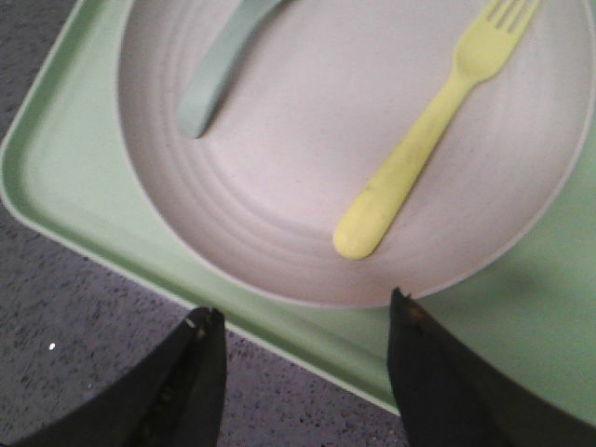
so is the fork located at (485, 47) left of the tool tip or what no
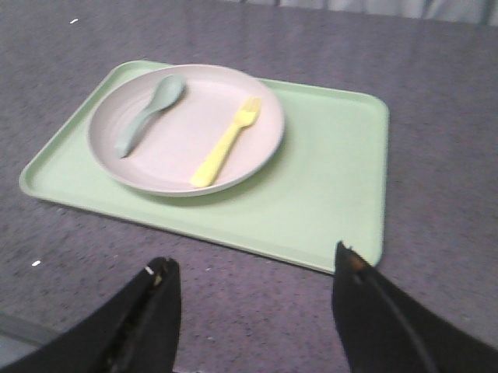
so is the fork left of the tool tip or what yes
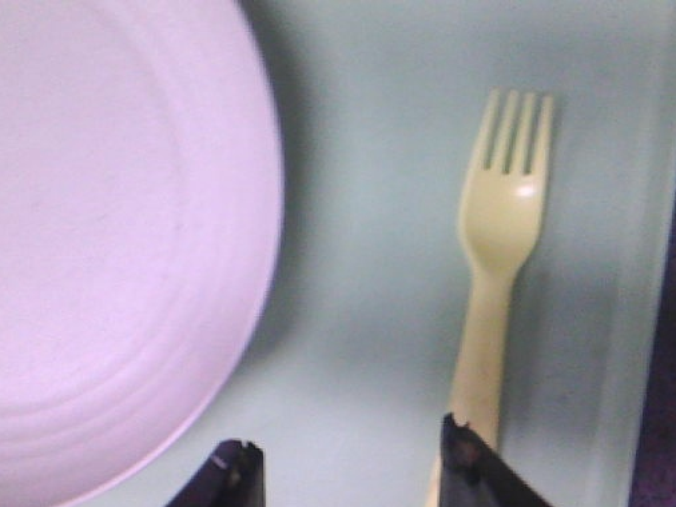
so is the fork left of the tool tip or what no
